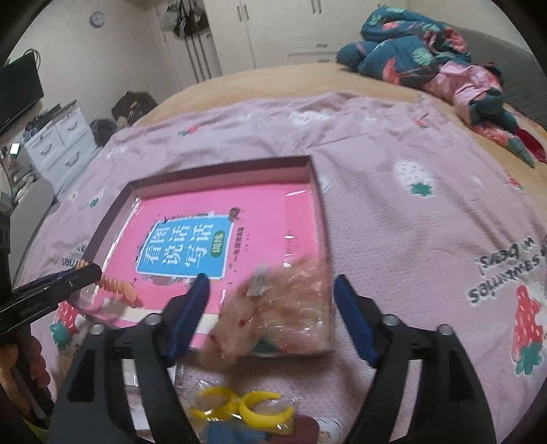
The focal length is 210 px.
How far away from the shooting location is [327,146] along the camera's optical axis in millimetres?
309

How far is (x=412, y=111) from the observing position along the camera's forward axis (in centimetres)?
38.6

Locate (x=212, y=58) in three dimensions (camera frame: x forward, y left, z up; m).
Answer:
(2.219, 0.851, 2.376)

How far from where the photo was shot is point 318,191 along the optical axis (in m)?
0.21

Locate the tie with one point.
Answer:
(118, 289)

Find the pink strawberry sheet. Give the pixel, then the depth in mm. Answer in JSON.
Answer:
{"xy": [410, 222], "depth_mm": 193}

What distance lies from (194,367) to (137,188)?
29.6cm

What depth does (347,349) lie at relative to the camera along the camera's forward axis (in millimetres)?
138

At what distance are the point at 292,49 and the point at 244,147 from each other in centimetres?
232.8

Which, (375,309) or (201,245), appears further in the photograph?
(201,245)

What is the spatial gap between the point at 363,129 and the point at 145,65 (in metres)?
3.02

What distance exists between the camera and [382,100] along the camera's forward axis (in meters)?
0.44

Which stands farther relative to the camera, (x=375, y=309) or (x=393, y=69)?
(x=393, y=69)

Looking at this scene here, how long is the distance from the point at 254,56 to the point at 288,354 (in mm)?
2638

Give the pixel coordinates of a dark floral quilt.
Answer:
[410, 44]

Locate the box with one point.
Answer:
(313, 184)

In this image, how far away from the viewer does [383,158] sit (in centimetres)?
26.7

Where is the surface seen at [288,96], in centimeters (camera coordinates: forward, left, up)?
(58.5, -5.3, 41.5)

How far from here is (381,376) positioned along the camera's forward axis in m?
0.05

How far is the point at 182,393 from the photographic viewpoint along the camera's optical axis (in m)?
0.12

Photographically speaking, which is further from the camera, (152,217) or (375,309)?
(152,217)
